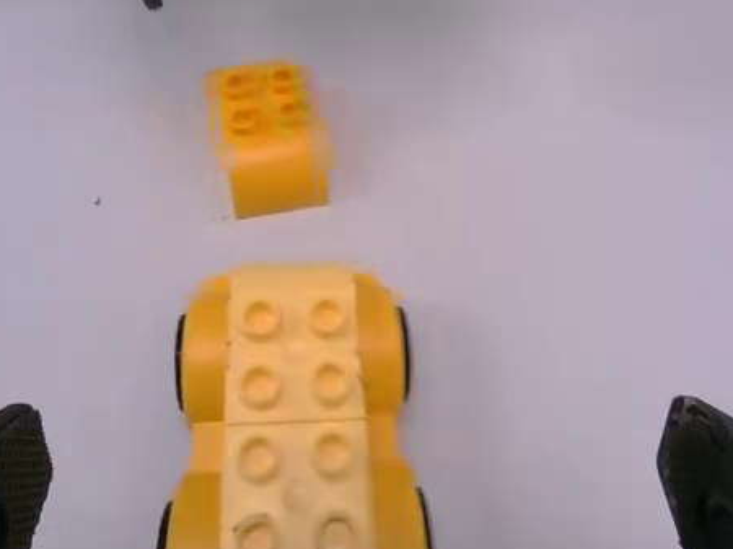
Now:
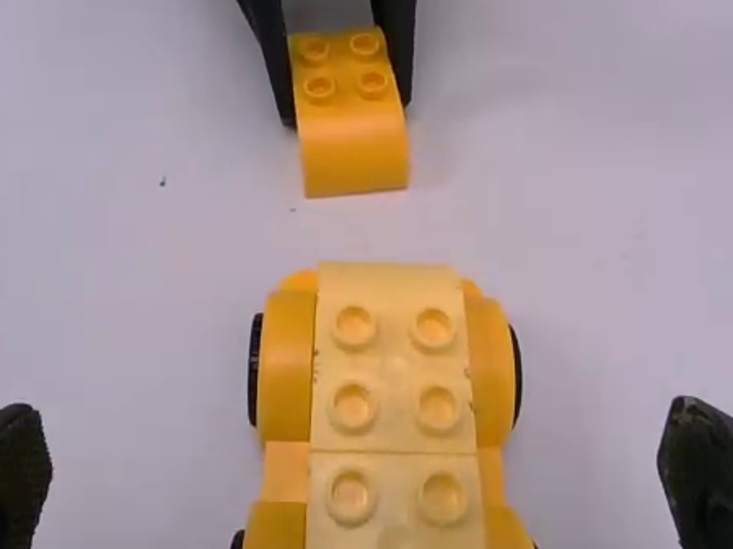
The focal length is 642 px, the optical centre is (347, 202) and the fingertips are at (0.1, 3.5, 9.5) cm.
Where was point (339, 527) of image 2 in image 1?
[248, 485]
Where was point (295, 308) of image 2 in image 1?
[213, 308]
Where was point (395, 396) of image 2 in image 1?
[295, 375]
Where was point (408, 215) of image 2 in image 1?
[326, 226]
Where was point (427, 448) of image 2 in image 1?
[321, 416]
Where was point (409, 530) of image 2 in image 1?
[306, 483]
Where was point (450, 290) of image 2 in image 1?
[343, 284]
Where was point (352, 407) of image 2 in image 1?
[259, 386]
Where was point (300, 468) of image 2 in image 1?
[219, 442]
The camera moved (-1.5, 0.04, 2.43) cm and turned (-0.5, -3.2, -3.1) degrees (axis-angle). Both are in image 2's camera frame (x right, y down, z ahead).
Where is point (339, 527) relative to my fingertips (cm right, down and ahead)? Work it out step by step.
In image 1: (248, 485)
Lens distortion: small
Corrected for the turn = (248, 485) rotated by (0.5, 3.2, 3.1) degrees = (270, 471)
Disparity in x = 270 - 339 = -69 px
Pixels from centre = 270 - 347 = -77 px
Depth = (focal length * move right - pixels from centre * move ahead) / disparity = (642 * (-1.5) - (-77) * 2.43) / (-69) = (-963 - (-187.11)) / (-69) = -775.89 / (-69) = 11.2 cm
Right of the camera = (x - centre x) * depth / focal length = (339 - 347) * 11.2 / 642 = -0.1 cm
Down from the camera = (y - centre y) * depth / focal length = (527 - 202) * 11.2 / 642 = 5.7 cm
From the fingertips = (right, down, depth) - fingertips = (-0.1, 5.7, 11.2) - (0.1, 3.5, 9.5) = (-0.2, 2.2, 1.7) cm
Between the fingers? no
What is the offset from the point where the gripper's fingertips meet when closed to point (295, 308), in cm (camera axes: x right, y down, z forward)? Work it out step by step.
In image 1: (213, 308)
Lens distortion: small
Corrected for the turn = (213, 308) rotated by (0.5, 3.2, 3.1) degrees = (245, 295)
Disparity in x = 245 - 295 = -50 px
Pixels from centre = 245 - 347 = -102 px
Depth = (focal length * move right - pixels from centre * move ahead) / disparity = (642 * (-1.5) - (-102) * 2.43) / (-50) = (-963 - (-247.86)) / (-50) = -715.14 / (-50) = 14.3 cm
Right of the camera = (x - centre x) * depth / focal length = (295 - 347) * 14.3 / 642 = -1.2 cm
Down from the camera = (y - centre y) * depth / focal length = (308 - 202) * 14.3 / 642 = 2.4 cm
From the fingertips = (right, down, depth) - fingertips = (-1.2, 2.4, 14.3) - (0.1, 3.5, 9.5) = (-1.3, -1.1, 4.8) cm
Between the fingers? no
